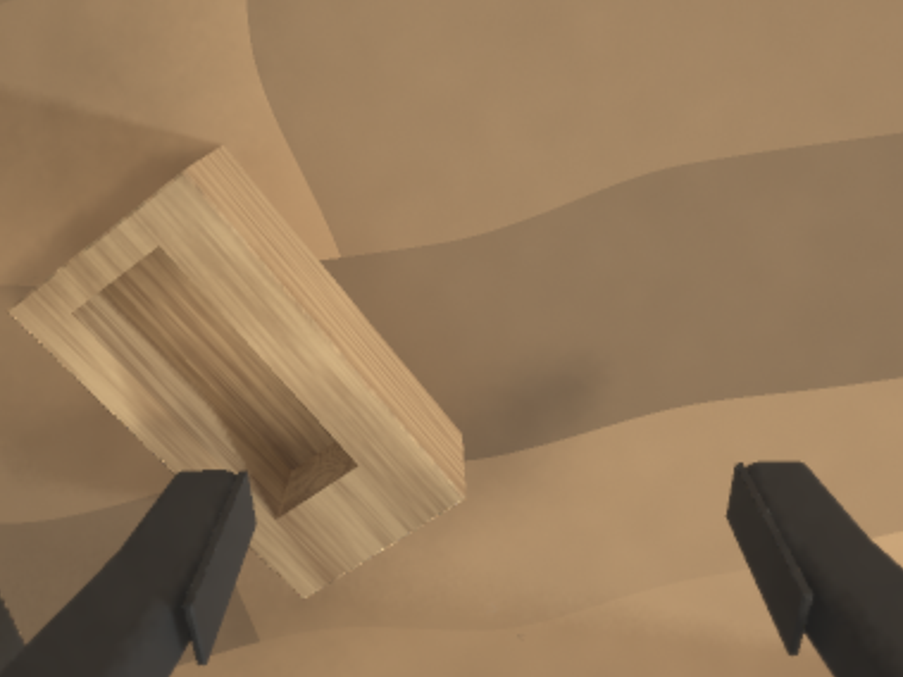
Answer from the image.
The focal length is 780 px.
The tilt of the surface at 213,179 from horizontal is 90 degrees.
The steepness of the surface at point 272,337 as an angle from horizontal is 0 degrees.
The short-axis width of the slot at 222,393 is 0.8 inches.
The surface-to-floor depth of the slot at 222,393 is 0.7 inches.
